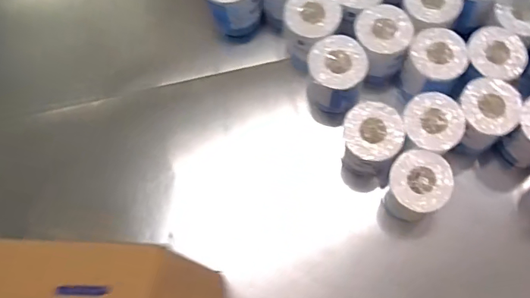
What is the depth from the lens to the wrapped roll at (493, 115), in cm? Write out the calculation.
Opposite edges: (479, 77), (479, 154)
Actual span across the view ~ 12.8 cm
Apparent span = 154 - 77 = 77 px
Focal length ~ 470 px
Distance from the camera = focal length * actual span / apparent span = 470 * 12.8 / 77 = 78.1 cm
